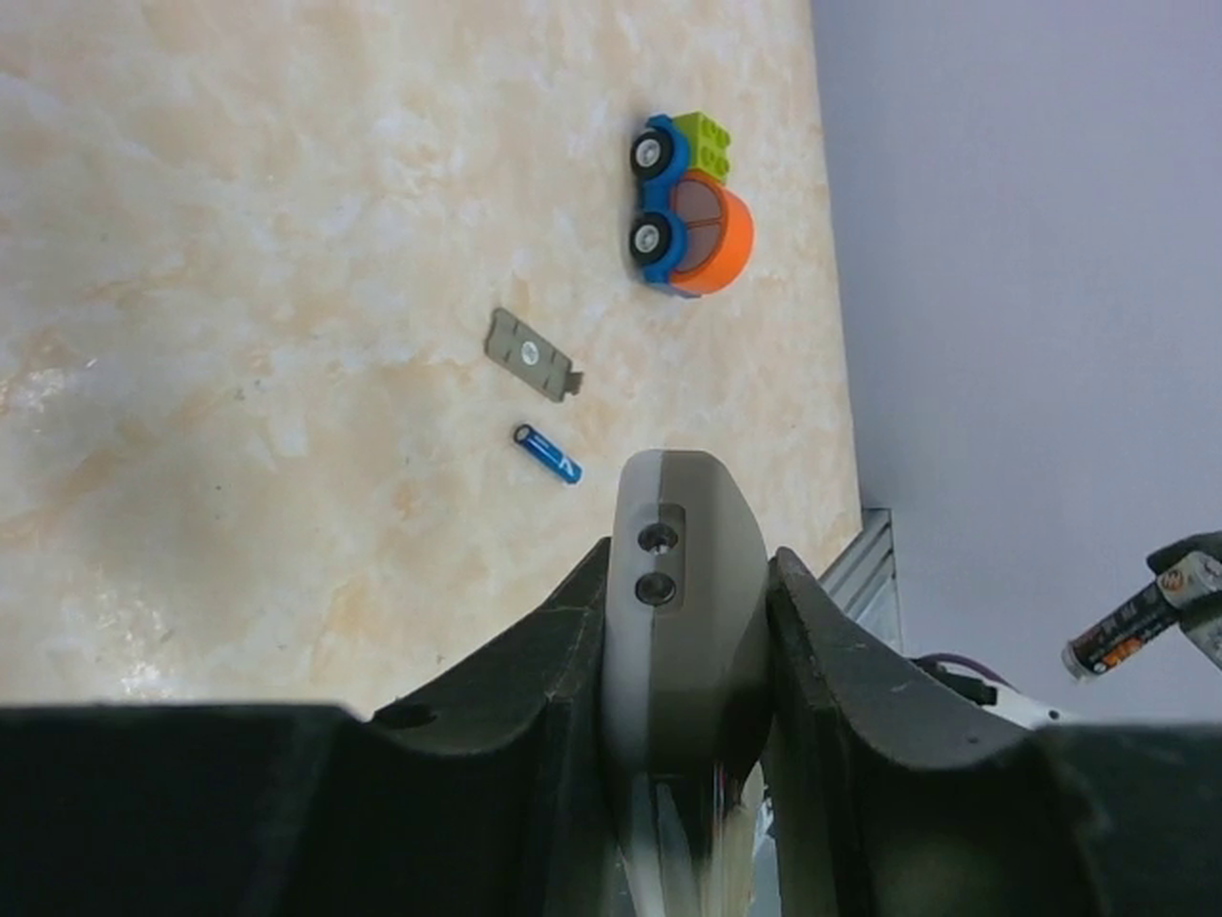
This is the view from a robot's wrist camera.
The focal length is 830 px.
**How far does the toy car extend at its longest?**
approximately 0.101 m

**I'd like to know the width of the toy car.**
approximately 0.060 m

**Which is closer to the camera if you compare the toy car and the blue battery at (526,434)?**
the blue battery

**What is the distance between the blue battery at (526,434) and the dark grey battery at (1093,654), measured point to point?**
approximately 0.266 m

